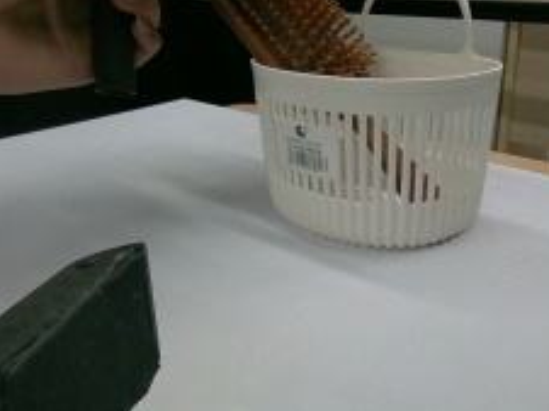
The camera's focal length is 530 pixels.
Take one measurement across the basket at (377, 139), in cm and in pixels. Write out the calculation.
Actual size ≈ 14.4 cm
Edges: (259, 125), (495, 93)
Size in the image = √((495 - 259)² + (125 - 93)²) = 238 px
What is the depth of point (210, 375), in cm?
22.0
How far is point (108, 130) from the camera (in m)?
0.561
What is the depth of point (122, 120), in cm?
60.2
